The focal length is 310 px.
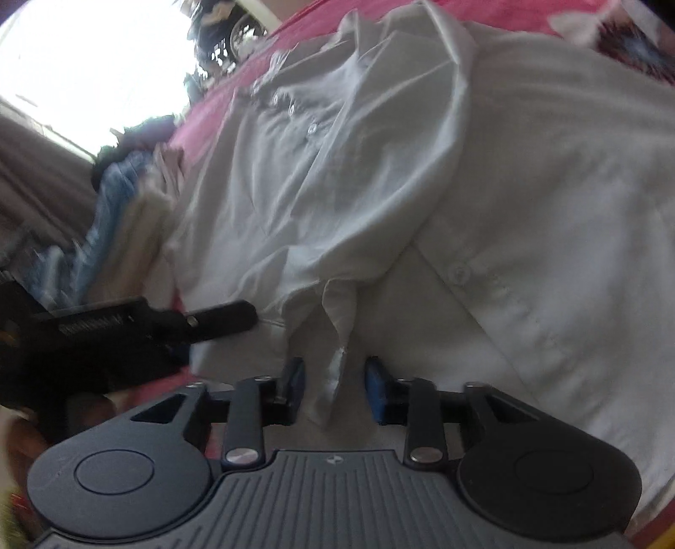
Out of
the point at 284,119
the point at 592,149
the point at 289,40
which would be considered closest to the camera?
the point at 592,149

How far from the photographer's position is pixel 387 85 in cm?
22.7

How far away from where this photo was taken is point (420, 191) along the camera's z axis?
6.21 inches

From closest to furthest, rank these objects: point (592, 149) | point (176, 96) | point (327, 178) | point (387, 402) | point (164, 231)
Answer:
1. point (387, 402)
2. point (592, 149)
3. point (327, 178)
4. point (164, 231)
5. point (176, 96)

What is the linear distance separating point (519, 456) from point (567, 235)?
0.374ft

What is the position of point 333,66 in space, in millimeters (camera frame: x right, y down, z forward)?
(-7, -271, 310)

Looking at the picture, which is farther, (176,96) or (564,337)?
(176,96)

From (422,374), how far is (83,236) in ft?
6.072

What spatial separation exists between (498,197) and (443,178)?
32mm

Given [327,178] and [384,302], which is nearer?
[384,302]

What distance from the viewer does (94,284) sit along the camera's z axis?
36.1 centimetres

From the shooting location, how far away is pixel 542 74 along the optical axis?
141mm

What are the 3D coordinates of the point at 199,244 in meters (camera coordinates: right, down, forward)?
(-0.149, -0.050, 0.313)

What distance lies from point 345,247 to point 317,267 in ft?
0.058

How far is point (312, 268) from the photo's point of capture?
0.160 metres

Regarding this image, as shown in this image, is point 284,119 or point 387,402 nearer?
point 387,402

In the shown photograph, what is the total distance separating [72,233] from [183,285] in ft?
5.245

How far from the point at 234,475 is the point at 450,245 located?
13.9 cm

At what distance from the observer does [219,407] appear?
0.084 metres

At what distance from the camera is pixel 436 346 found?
0.146 metres

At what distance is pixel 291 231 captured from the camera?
0.233 m

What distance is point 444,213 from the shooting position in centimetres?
15.5

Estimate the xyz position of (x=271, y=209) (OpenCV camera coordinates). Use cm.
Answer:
(-5.8, -7.0, 26.1)
